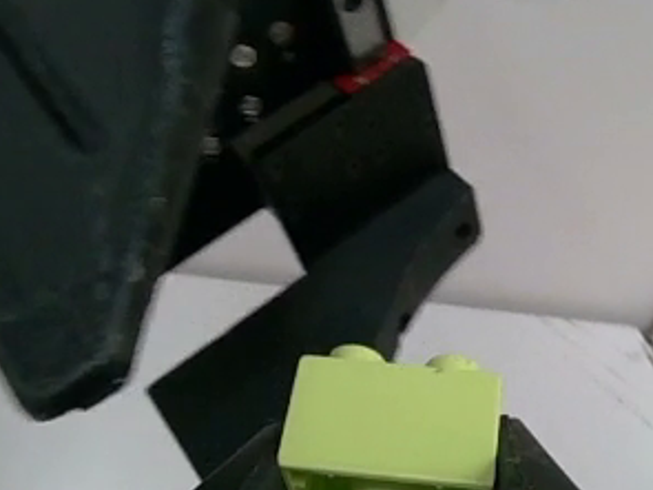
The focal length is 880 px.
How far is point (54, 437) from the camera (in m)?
0.569
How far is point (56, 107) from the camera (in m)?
0.118
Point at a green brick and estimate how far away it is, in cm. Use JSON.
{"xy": [386, 444], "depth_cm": 12.7}
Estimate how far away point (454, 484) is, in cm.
12.5
